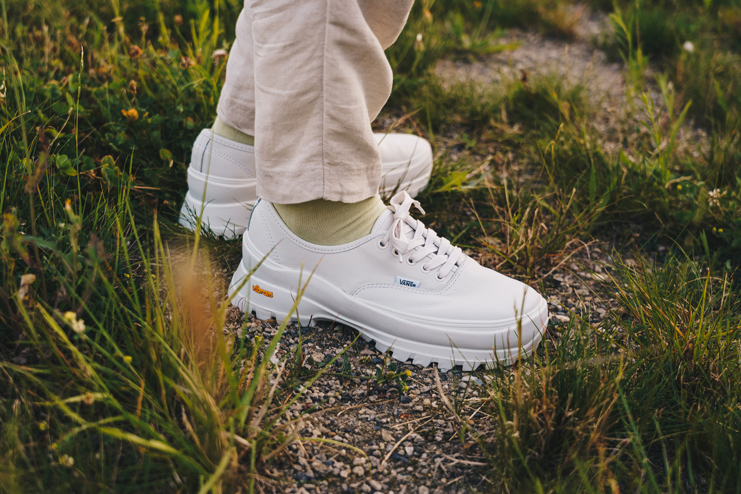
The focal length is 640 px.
Find the depth of the olive green sock seen at (332, 219). Reply in plain English.
Roughly 55.5 cm.

Not the pixel distance, the real one: how far is the white sneaker seen at (394, 291) from the white leather upper seen at (384, 267)? Reply in plain English.
Around 2.3 cm.

Length of the straight line joining the rubber outsole seen at (378, 335) and the olive green sock seen at (332, 219)? Reply in plain English.
Around 11.5 cm, point to point.

How far does the camera sit from the white sneaker seen at (394, 291)? Reply in plain English.
Close to 57.5 cm.

Of the white leather upper seen at (384, 267) and pixel (270, 143), which sits deeper in the scene? Reply in plain English.
That would be the white leather upper seen at (384, 267).

the depth at the rubber outsole seen at (378, 335)? Reply in plain English.
The rubber outsole seen at (378, 335) sits about 58.2 cm away.

So is pixel (374, 378) further from the camera than 110 cm, would you say?
no

How far back from the lens is pixel (403, 376)? Reply in plain English.
About 55.8 cm.

